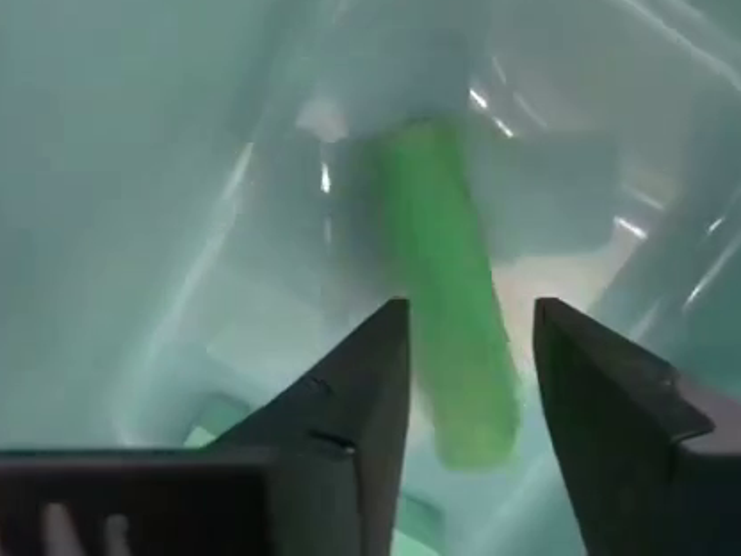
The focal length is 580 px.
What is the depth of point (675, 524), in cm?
6.1
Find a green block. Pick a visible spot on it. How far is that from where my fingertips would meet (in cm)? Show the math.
Where the fingertips would meet: at (487, 328), depth ≈ 10.9 cm
Green block: at (444, 316), depth ≈ 13.7 cm
Forward = object depth − fingertip depth = 13.7 − 10.9 = 2.8 cm
Right of the fingertips ≈ -0.7 cm
Down from the fingertips ≈ 0.2 cm
Total distance = √(forward² + right² + down²) = √(2.8² + (-0.7)² + 0.2²) = 2.9 cm
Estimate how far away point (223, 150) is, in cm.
13.6
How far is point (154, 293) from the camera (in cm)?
14.1
